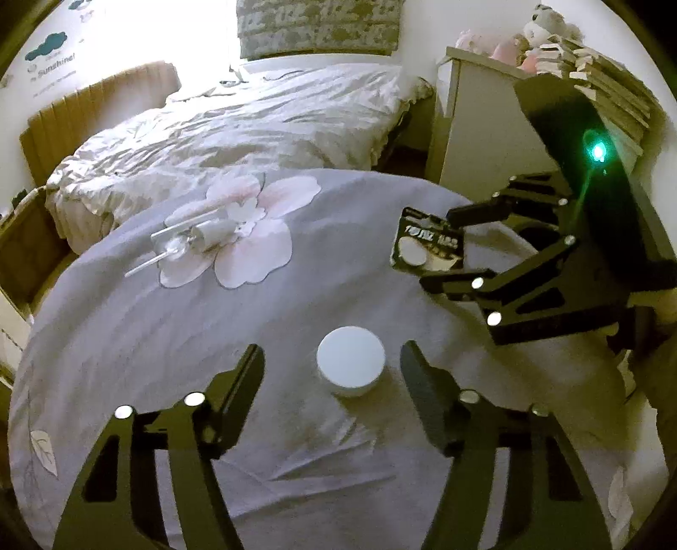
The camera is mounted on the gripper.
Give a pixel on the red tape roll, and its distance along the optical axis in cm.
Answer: This photo doesn't show any red tape roll.
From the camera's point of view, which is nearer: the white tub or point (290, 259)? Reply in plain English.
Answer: The white tub sits closer.
